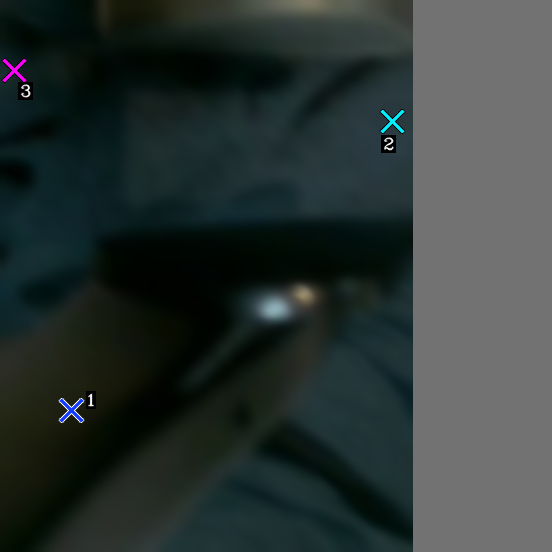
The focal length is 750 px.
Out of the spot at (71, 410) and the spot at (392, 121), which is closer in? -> spot at (71, 410)
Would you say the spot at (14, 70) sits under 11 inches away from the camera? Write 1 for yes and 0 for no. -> 1
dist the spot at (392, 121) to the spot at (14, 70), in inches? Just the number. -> 3.8
